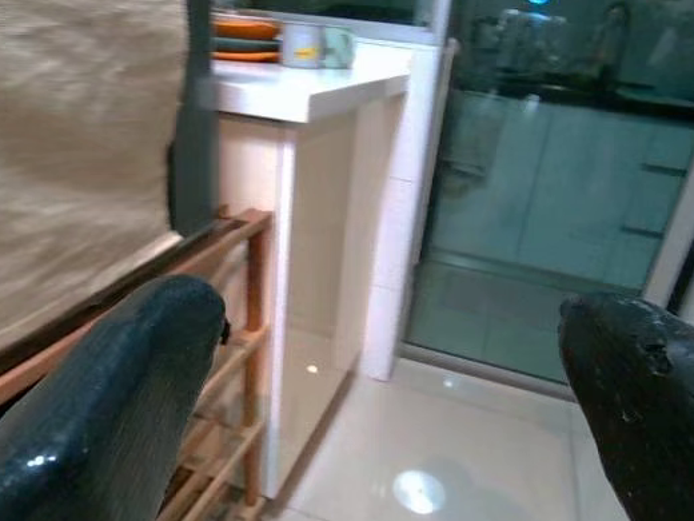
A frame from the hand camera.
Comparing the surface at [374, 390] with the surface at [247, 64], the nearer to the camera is the surface at [247, 64].
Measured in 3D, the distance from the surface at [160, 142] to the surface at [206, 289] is 43 cm.
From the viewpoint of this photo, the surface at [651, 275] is 118 cm away.
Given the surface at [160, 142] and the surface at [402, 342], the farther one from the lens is the surface at [402, 342].
